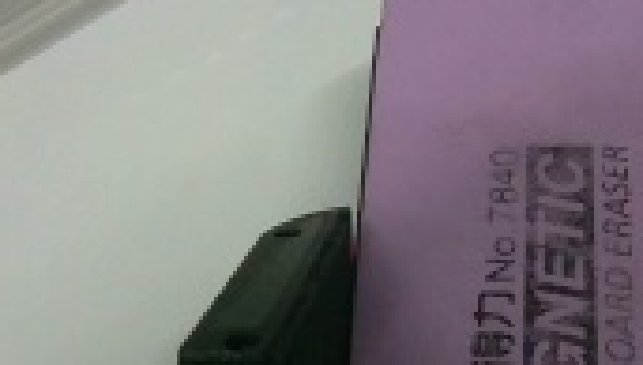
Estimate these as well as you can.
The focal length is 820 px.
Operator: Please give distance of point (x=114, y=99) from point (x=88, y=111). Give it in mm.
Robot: 5 millimetres
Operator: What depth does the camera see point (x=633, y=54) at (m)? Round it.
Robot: 0.10 metres
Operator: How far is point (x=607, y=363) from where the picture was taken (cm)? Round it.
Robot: 8 centimetres
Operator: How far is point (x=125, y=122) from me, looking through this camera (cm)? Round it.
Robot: 16 centimetres
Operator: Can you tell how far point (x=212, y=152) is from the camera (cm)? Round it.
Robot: 16 centimetres
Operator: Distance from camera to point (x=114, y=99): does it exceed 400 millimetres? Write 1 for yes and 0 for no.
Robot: 0
